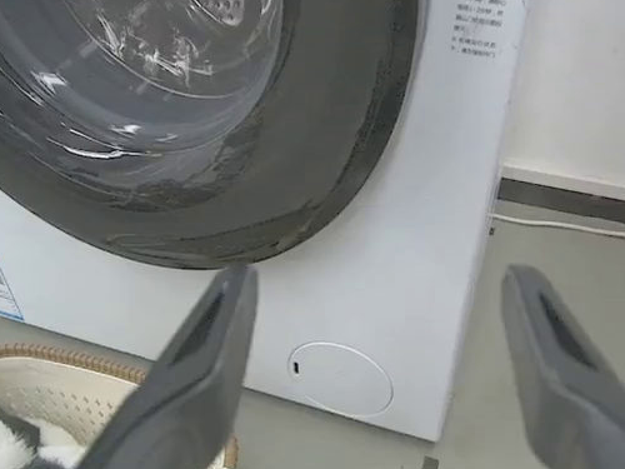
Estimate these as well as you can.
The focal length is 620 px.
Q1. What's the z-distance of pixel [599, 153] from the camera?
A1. Its depth is about 94.7 cm.

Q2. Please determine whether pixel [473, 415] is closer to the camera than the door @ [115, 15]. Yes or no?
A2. No

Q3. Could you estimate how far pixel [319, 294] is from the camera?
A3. Maybe 56.9 cm.

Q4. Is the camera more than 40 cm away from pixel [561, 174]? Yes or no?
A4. Yes

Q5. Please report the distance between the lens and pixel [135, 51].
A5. Depth: 54.2 cm.

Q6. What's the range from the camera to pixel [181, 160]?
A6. Maybe 51.0 cm.

